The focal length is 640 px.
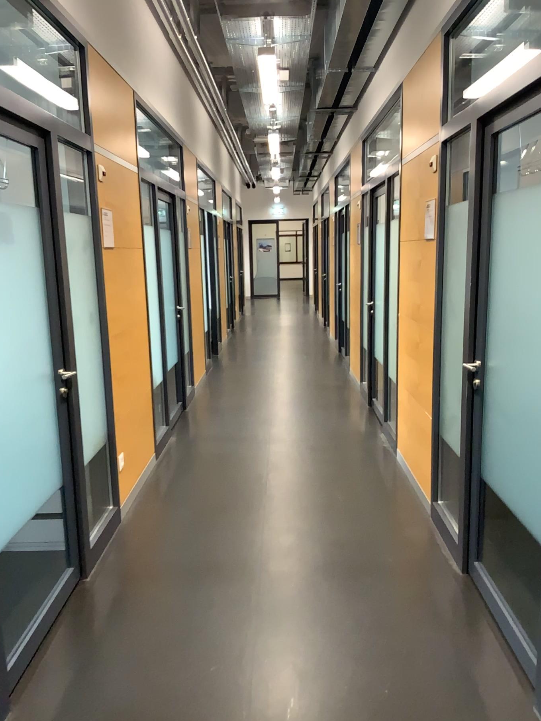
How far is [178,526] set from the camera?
360 cm

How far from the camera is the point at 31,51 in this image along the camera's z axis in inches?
150

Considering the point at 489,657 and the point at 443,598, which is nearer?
the point at 489,657

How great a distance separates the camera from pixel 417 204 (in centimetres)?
382

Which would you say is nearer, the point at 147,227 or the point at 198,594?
the point at 198,594

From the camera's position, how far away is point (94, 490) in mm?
3536

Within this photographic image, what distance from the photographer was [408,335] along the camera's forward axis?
418cm

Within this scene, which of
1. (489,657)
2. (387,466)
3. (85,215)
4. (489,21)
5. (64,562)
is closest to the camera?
(489,657)

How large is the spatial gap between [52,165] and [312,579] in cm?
221

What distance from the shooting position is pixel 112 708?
218 centimetres

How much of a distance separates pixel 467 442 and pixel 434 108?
1.86 metres

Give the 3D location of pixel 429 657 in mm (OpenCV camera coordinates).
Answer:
(599, 1124, 2408)

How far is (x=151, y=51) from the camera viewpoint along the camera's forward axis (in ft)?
16.0

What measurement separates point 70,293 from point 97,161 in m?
0.79

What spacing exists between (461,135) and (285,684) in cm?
231

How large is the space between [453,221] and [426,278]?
1131 mm

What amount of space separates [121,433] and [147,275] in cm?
117

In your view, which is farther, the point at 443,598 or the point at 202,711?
the point at 443,598

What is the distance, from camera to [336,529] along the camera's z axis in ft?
11.5

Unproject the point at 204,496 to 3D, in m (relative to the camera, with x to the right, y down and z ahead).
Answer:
(-0.41, 0.86, 4.02)

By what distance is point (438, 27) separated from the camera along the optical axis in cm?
344

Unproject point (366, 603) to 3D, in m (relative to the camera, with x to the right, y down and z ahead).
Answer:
(0.42, 1.06, 2.78)

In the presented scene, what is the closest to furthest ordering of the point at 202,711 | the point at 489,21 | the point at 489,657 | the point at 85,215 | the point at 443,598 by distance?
the point at 202,711 → the point at 489,657 → the point at 443,598 → the point at 85,215 → the point at 489,21
